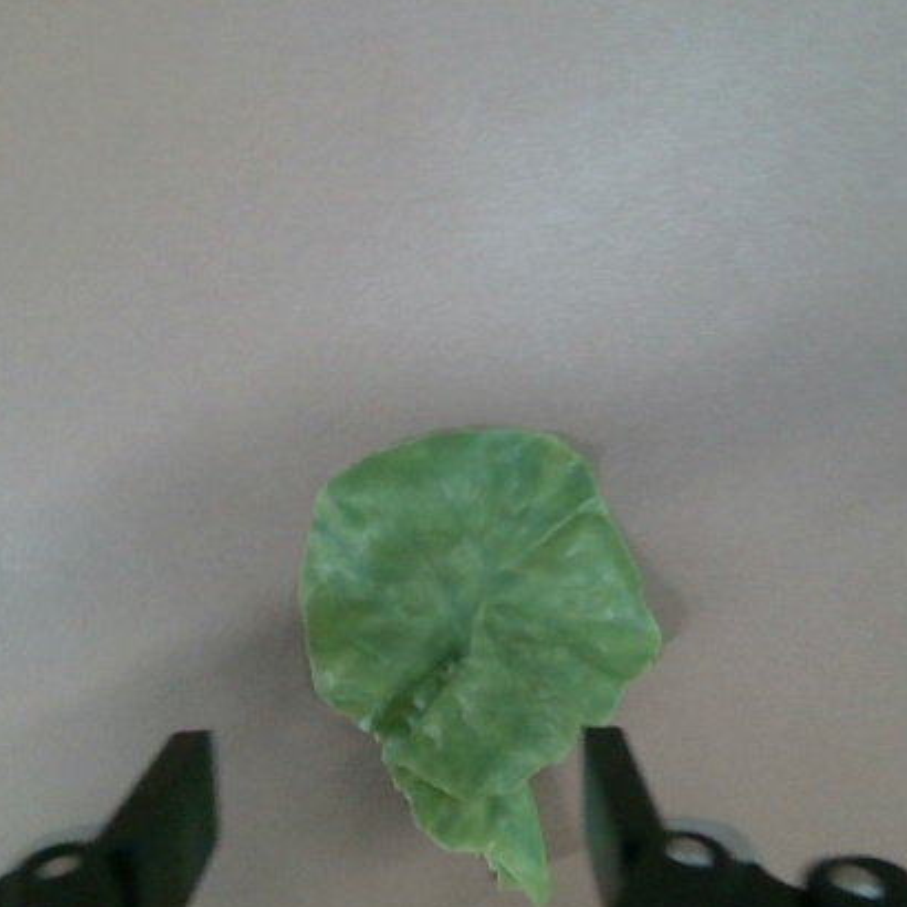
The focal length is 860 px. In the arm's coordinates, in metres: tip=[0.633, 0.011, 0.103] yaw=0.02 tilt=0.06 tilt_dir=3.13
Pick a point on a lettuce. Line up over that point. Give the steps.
Lettuce: pixel (478, 620)
Spot straight below the gripper: (439, 596)
Gap right in the image ≈ 0.013 m
Gap up in the image ≈ -0.007 m
Image right, in the arm's axes = (cos(yaw), sin(yaw)) = (cos(0.02), sin(0.02)) = (1.000, 0.020)
Image up, in the arm's axes = (-sin(yaw), cos(yaw)) = (-0.020, 1.000)
Move = gap right × image right + gap up × image up = 0.013 × (1.000, 0.020) + (-0.007) × (-0.020, 1.000) = (0.013, -0.007) m
Target = tip + move = (0.633, 0.011) + (0.013, -0.007) = (0.646, 0.004) m
Distance to move = √(0.013² + (-0.007)²) = 0.015 m
Lined up before moving (within 0.02 m)? 0.015 < 0.02, so yes
